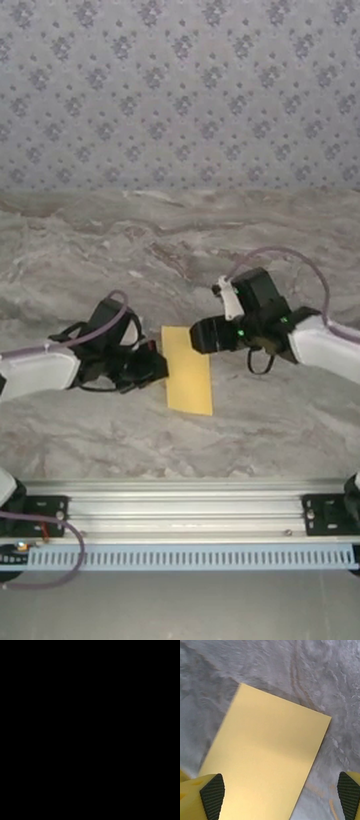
I need to move sideways to line up with the paper at column 265, row 756, and the move is 0.014 m left.
Along the gripper's pointing direction, the paper at column 265, row 756 lies ahead of the fingertips by 0.070 m.
